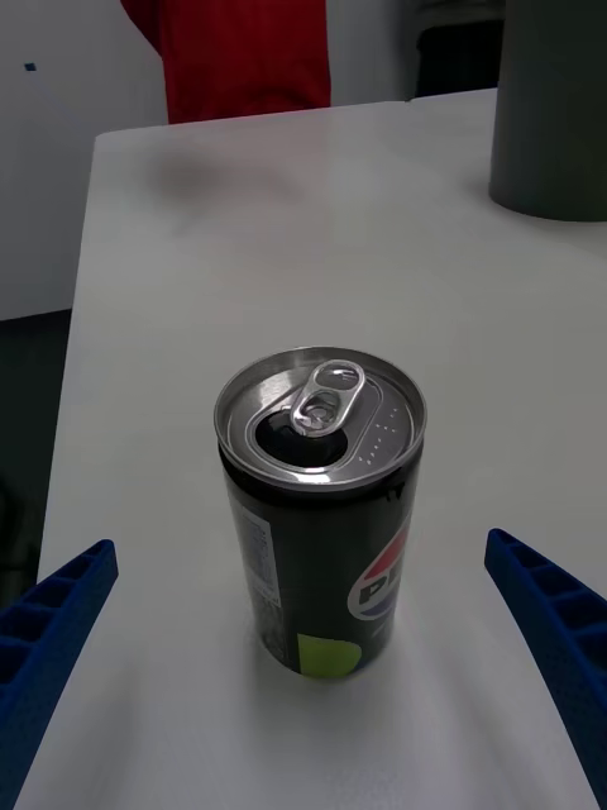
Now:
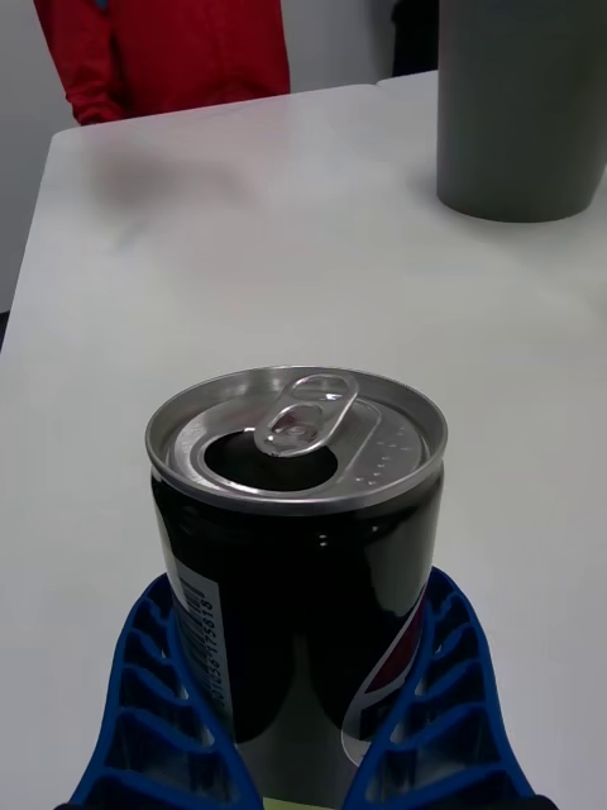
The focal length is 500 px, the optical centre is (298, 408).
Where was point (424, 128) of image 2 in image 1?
[467, 139]
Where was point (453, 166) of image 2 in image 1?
[511, 167]
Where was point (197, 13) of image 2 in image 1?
[244, 26]
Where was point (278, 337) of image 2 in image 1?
[351, 317]
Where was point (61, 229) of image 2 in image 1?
[117, 217]
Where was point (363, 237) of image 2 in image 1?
[422, 232]
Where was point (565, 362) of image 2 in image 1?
out of view
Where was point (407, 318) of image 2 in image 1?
[479, 304]
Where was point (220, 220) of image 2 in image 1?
[276, 214]
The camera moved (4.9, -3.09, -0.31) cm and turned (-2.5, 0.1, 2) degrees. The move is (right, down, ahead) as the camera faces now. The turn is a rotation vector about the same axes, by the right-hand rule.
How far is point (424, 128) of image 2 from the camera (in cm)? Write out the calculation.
Same point in image 1: (467, 139)
Lens distortion: small
With the camera's turn undone = (467, 139) rotated by (2.5, -0.1, -2) degrees = (460, 104)
Parallax in x = 460 - 424 = 36 px
Pixels from centre = 460 - 298 = 162 px
Depth = (focal length * move right - pixels from centre * move ahead) / parallax = (500 * 4.9 - 162 * (-0.31)) / 36 = (2450 - (-50.22)) / 36 = 2500.22 / 36 = 69.5 cm
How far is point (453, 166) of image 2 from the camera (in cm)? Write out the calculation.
Same point in image 1: (511, 167)
Lens distortion: small
With the camera's turn undone = (511, 167) rotated by (2.5, -0.1, -2) degrees = (506, 132)
Parallax in x = 506 - 453 = 53 px
Pixels from centre = 506 - 298 = 208 px
Depth = (focal length * move right - pixels from centre * move ahead) / parallax = (500 * 4.9 - 208 * (-0.31)) / 53 = (2450 - (-64.48)) / 53 = 2514.48 / 53 = 47.4 cm
